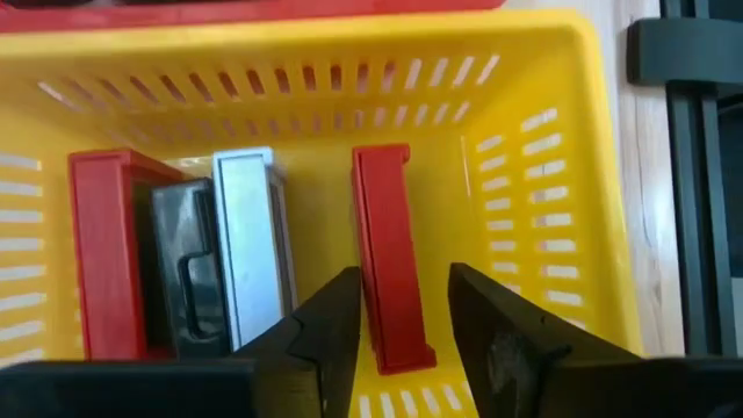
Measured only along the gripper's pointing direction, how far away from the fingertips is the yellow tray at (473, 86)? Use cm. 2.0 cm
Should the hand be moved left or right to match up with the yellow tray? Right
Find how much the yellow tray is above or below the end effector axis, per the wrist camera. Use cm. Up by 5.3 cm
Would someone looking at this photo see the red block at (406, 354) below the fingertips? Yes
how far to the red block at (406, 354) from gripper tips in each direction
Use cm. Left by 0.2 cm, down by 1.2 cm, back by 1.8 cm
